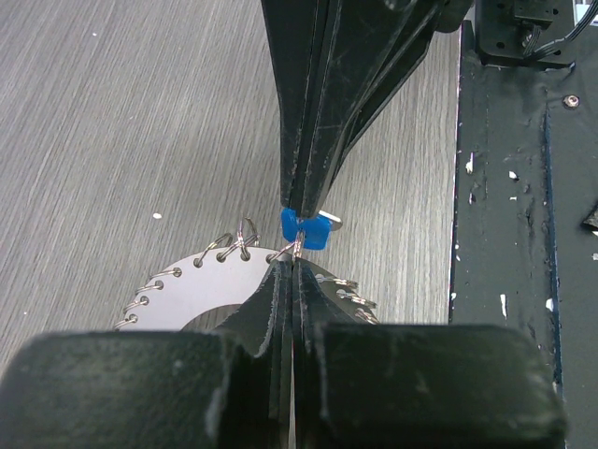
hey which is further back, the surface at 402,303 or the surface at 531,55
the surface at 531,55
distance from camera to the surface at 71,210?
about 24.2cm
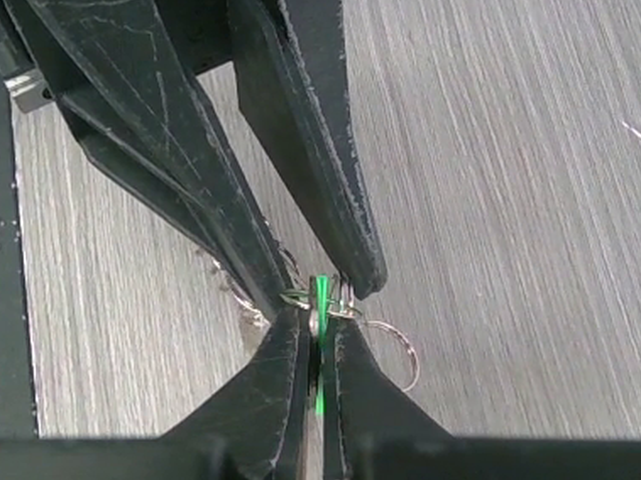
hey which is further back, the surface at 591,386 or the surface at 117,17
the surface at 591,386
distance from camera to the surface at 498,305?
about 37.5cm
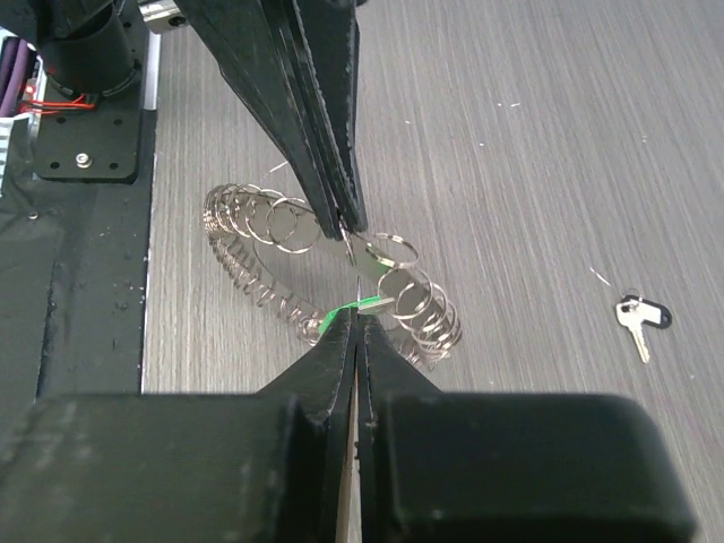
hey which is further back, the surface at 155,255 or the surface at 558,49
the surface at 558,49
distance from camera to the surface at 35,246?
about 30.7cm
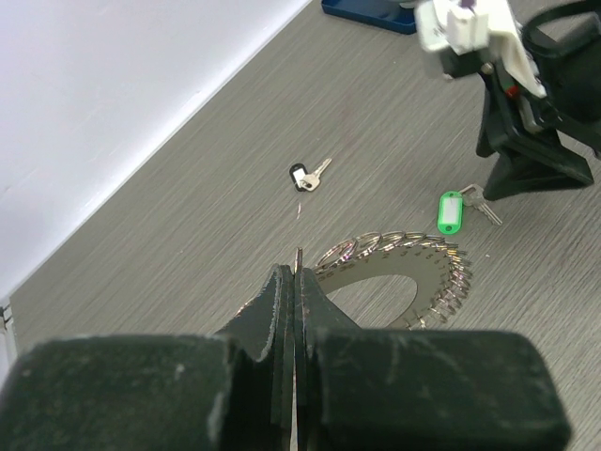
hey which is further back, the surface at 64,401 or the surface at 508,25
the surface at 508,25
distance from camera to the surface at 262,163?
about 51.7cm
